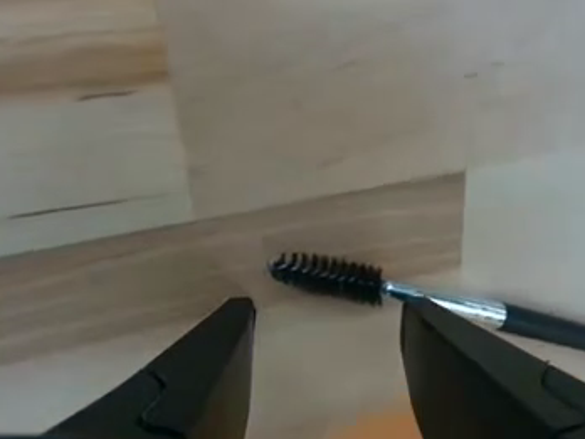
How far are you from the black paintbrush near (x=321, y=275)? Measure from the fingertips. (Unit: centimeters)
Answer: That's about 1.1 centimeters.
